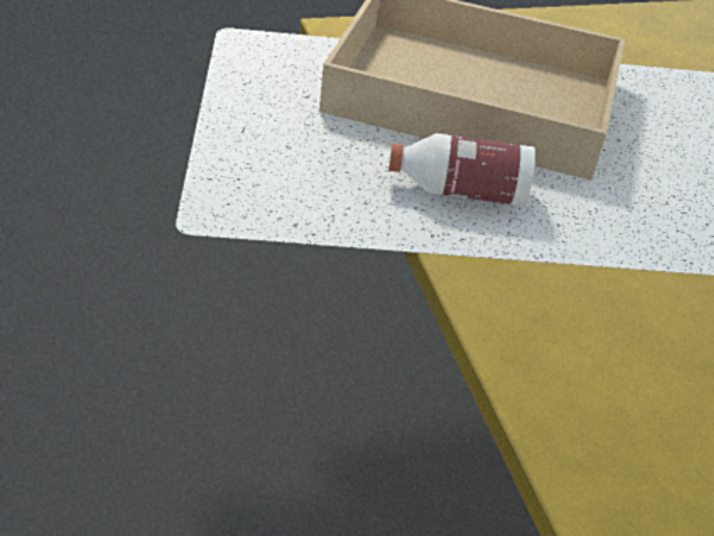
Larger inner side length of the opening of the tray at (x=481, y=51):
0.315 meters
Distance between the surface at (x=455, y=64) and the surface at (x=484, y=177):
0.297 meters
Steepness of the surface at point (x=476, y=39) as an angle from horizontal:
89°
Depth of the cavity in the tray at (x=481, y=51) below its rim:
0.058 meters
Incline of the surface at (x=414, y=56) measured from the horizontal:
0°
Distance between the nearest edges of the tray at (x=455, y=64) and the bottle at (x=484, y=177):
0.039 meters
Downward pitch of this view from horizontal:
41°
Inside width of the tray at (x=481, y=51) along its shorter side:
0.220 meters
